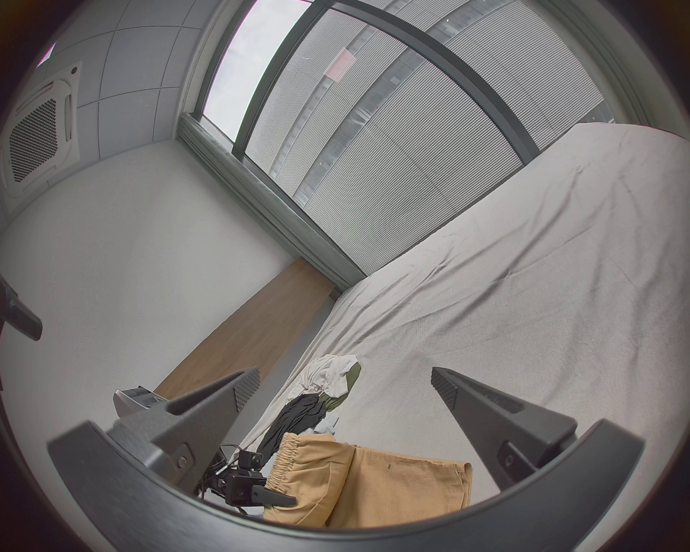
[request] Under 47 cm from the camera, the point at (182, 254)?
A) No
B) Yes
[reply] A)
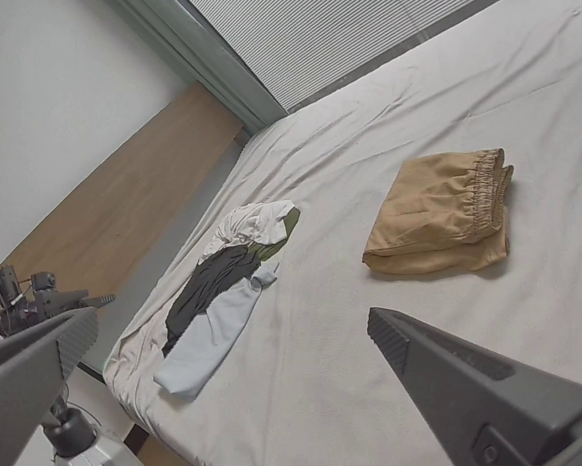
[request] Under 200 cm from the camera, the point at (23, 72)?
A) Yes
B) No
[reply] A)
